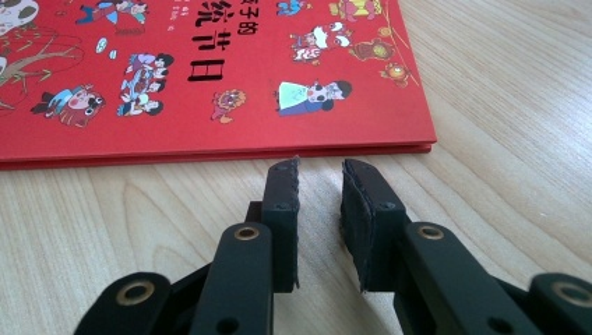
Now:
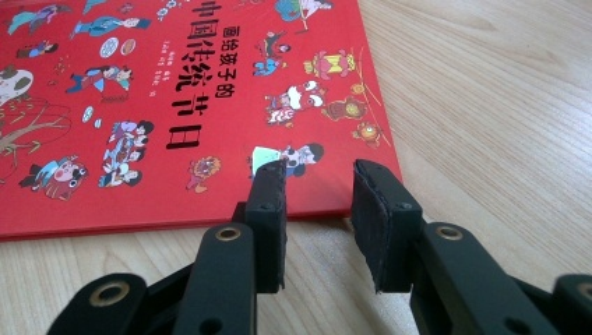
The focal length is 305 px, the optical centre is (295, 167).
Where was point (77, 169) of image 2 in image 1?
[93, 98]
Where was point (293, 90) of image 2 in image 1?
[319, 30]
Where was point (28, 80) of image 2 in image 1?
[33, 9]
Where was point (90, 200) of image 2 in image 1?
[108, 128]
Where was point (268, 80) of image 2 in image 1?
[293, 19]
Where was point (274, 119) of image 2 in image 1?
[300, 56]
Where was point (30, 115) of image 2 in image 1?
[37, 44]
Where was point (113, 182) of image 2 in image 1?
[133, 111]
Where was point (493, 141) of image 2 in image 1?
[517, 90]
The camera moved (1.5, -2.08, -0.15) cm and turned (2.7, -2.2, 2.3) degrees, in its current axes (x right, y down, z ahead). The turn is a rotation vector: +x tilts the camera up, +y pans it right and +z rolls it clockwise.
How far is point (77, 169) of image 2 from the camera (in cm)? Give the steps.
In image 1: (93, 98)
Lens distortion: small
Without the rotation = (93, 98) rotated by (-2.7, 2.2, -2.3) degrees = (109, 122)
Shift in y = 122 - 169 = -47 px
Pixels from centre = 122 - 167 = -45 px
Depth = (focal length × move down - pixels from centre × move ahead) / shift = (305 × (-2.08) - (-45) × (-0.15)) / (-47) = (-634.4 - 6.75) / (-47) = -641.15 / (-47) = 13.6 cm
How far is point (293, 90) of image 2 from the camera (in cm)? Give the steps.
In image 1: (319, 30)
Lens distortion: small
Without the rotation = (319, 30) rotated by (-2.7, 2.2, -2.3) degrees = (325, 45)
Shift in y = 45 - 90 = -45 px
Pixels from centre = 45 - 167 = -122 px
Depth = (focal length × move down - pixels from centre × move ahead) / shift = (305 × (-2.08) - (-122) × (-0.15)) / (-45) = (-634.4 - 18.3) / (-45) = -652.7 / (-45) = 14.5 cm
